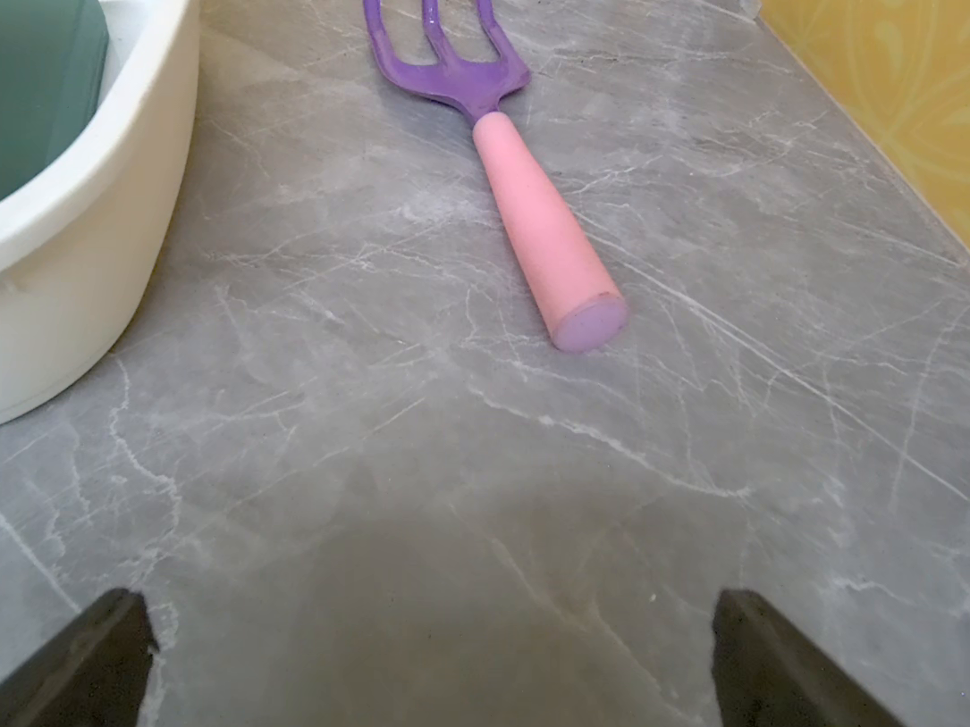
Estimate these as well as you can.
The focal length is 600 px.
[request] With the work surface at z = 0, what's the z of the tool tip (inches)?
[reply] 2.5 inches
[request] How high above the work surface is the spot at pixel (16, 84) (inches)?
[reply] 1.1 inches
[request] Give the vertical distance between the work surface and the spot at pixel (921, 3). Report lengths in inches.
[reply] 1.1 inches
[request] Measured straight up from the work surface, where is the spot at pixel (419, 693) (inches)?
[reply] 0.0 inches
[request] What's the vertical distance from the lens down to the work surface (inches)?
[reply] 6.7 inches
